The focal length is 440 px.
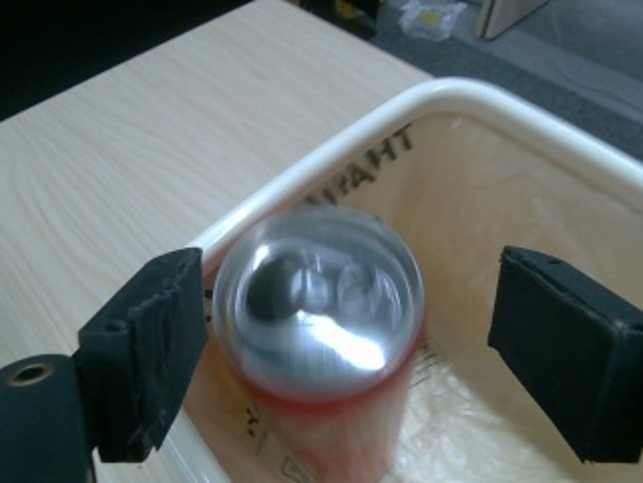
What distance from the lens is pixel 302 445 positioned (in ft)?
0.417

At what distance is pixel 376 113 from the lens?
0.157m

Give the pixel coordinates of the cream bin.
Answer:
[577, 141]

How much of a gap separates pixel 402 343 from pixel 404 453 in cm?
14.8

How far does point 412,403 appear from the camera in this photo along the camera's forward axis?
0.782 ft

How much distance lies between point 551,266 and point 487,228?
0.376 ft

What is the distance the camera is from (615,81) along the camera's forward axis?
143.3 centimetres

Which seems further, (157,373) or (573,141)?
(573,141)

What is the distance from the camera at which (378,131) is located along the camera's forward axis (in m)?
0.160

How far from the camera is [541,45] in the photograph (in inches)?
60.68

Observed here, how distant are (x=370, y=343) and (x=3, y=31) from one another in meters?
0.848

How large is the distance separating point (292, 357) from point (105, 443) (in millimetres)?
47

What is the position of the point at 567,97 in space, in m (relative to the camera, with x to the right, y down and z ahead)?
(0.772, -0.451, 1.387)

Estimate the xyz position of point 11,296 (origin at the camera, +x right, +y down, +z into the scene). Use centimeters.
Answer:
(-20.8, 3.7, 28.4)

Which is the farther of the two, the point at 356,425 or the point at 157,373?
the point at 356,425

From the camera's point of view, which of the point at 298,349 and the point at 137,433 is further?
the point at 298,349

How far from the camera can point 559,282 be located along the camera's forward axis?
0.080 m

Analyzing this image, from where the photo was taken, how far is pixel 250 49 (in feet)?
1.441
